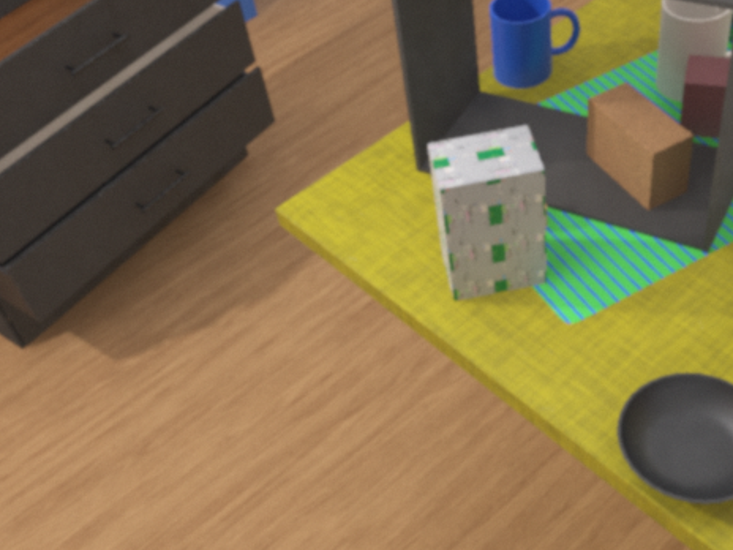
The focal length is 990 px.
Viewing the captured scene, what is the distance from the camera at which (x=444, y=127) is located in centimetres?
118.0

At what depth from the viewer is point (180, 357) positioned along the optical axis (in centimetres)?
215.6

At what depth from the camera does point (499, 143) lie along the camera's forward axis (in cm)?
93.3

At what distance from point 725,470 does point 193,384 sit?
1433 mm

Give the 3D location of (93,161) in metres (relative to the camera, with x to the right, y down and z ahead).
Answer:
(-0.543, -0.226, 2.003)

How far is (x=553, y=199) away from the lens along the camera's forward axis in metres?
1.087

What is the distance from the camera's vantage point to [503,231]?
3.121 ft

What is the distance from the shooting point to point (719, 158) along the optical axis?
917 mm

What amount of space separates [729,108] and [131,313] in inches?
65.11

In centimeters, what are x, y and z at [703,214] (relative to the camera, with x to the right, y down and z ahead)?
(36.1, -6.5, 103.9)

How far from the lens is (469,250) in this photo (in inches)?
37.97

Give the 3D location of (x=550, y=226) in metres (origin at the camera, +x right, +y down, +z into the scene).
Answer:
(0.201, -0.053, 1.068)

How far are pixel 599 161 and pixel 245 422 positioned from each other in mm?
1121

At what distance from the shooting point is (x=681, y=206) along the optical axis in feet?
3.449

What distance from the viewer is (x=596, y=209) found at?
1067 millimetres
